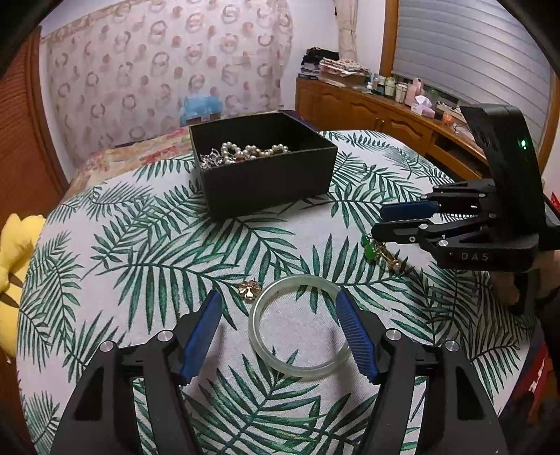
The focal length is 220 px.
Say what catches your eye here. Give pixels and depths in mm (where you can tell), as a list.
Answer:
- pale green jade bangle [266,354]
- yellow plush [14,273]
- black box [270,182]: 184 mm

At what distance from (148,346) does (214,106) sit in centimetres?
204.6

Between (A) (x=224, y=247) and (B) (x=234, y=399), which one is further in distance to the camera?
(A) (x=224, y=247)

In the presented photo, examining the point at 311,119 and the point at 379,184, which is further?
the point at 311,119

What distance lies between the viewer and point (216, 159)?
22.8 cm

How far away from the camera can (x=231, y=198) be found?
179 mm

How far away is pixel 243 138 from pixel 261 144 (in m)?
0.027

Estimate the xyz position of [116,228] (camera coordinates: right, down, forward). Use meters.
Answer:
(-0.175, -0.011, 0.181)

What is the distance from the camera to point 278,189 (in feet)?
0.639

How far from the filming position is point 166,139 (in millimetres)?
1044

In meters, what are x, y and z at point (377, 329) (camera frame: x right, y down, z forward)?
(0.042, 0.039, 0.080)

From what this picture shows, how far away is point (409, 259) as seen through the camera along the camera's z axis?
0.172 meters

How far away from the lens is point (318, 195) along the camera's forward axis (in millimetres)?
225

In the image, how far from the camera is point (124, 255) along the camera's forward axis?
0.161 m

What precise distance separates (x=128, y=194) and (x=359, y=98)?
1.602 metres

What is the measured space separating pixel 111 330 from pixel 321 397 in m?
0.154

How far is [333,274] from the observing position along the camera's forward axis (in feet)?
0.527

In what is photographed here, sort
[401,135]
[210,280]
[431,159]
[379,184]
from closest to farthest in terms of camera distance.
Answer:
[210,280], [379,184], [431,159], [401,135]
